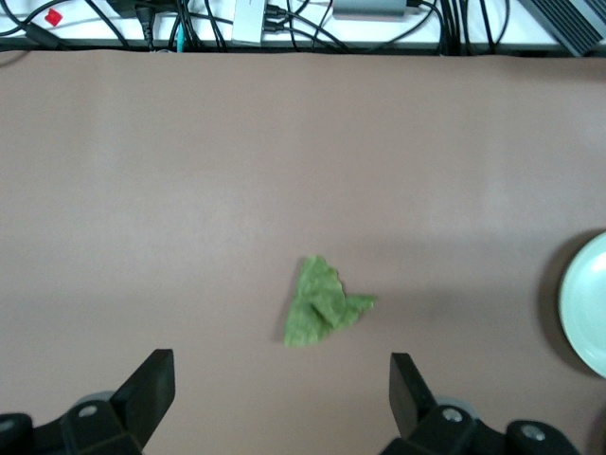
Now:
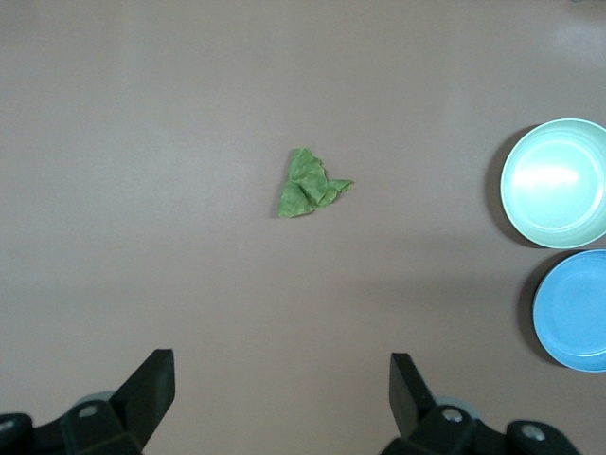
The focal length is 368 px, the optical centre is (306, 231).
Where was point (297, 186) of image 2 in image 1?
[309, 305]
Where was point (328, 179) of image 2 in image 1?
[346, 295]
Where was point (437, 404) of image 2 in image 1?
on the gripper
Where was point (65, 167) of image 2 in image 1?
[13, 275]
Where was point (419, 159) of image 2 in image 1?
[458, 270]
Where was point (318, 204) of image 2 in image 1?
[335, 328]
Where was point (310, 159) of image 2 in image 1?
[324, 270]
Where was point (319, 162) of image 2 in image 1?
[335, 273]
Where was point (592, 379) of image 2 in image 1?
out of view
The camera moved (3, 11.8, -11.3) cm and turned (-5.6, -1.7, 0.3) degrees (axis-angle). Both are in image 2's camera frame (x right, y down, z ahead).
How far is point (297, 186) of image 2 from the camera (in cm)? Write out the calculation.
Match in image 1: (309, 305)
Lens distortion: small
Corrected for the turn = (309, 305) rotated by (5.6, 1.7, -0.3) degrees = (320, 268)
Disparity in y = 268 − 186 = 82 px
Pixels from centre = 268 − 231 = 37 px
Depth = (focal length × move down − pixels from centre × move ahead) ÷ disparity = (368 × 11.8 − 37 × (-11.3)) ÷ 82 = (4342.4 − (-418.1)) ÷ 82 = 4760.5 ÷ 82 = 58.1 cm
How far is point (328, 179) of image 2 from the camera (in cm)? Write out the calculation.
Match in image 1: (346, 295)
Lens distortion: small
Corrected for the turn = (346, 295) rotated by (5.6, 1.7, -0.3) degrees = (357, 258)
Disparity in y = 258 − 179 = 79 px
Pixels from centre = 258 − 231 = 27 px
Depth = (focal length × move down − pixels from centre × move ahead) ÷ disparity = (368 × 11.8 − 27 × (-11.3)) ÷ 79 = (4342.4 − (-305.1)) ÷ 79 = 4647.5 ÷ 79 = 58.8 cm
